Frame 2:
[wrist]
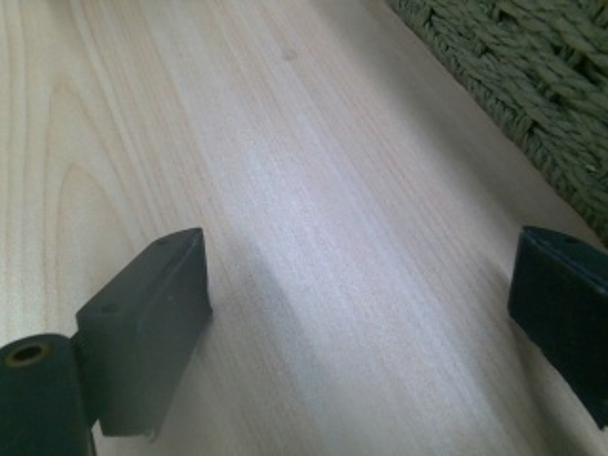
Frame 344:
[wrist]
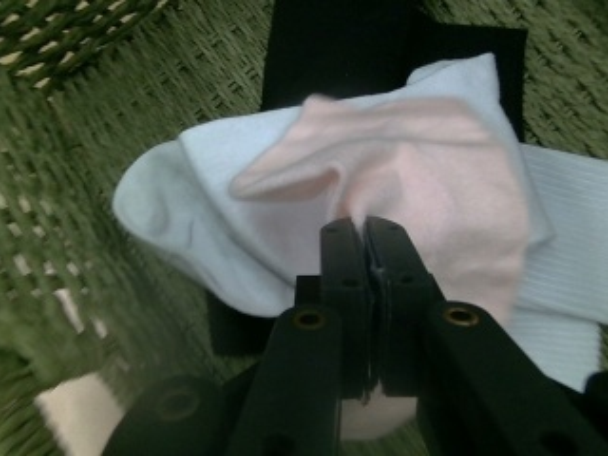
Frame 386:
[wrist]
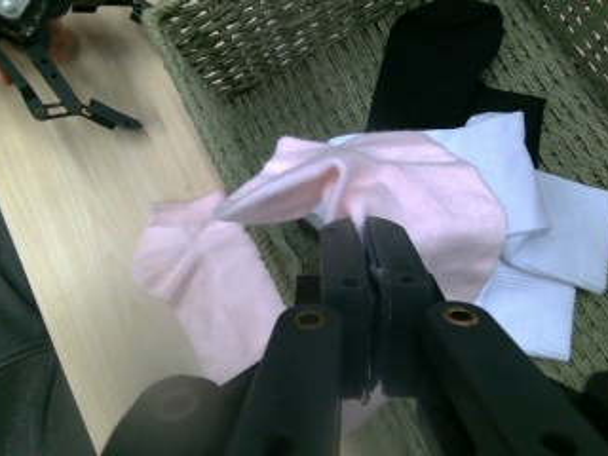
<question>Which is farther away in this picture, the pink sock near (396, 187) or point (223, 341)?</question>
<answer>point (223, 341)</answer>
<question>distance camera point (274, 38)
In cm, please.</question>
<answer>27.9</answer>
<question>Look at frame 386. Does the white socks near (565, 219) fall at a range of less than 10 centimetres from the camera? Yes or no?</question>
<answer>No</answer>
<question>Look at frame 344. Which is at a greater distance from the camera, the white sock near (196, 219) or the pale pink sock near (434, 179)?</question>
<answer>white sock</answer>
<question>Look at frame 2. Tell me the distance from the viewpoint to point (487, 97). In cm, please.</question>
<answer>12.5</answer>
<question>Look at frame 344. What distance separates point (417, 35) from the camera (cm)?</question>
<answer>18.4</answer>
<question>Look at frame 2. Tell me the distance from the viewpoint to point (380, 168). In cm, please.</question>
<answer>12.2</answer>
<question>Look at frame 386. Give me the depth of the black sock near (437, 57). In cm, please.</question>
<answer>29.0</answer>
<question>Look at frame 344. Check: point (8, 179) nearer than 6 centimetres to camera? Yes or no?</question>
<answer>No</answer>
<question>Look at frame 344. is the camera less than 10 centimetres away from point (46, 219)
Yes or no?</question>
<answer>No</answer>
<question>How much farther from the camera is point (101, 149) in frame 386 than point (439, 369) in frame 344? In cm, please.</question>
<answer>27.8</answer>
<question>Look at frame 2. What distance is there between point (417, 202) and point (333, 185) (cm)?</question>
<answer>2.4</answer>
